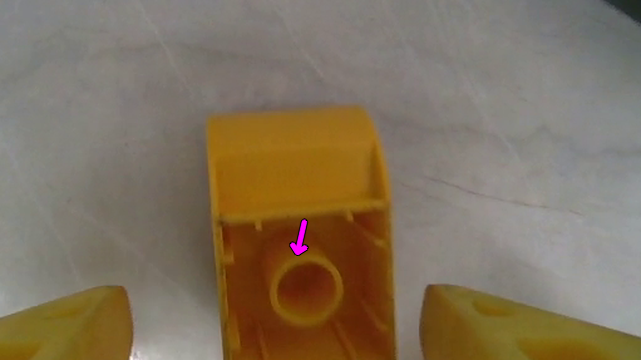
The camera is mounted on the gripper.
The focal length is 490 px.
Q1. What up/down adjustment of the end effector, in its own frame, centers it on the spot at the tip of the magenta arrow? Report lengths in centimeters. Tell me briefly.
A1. Approximately 1.3 cm up.

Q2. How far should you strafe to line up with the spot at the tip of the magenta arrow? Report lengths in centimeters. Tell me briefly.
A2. About 0.4 cm right, I think.

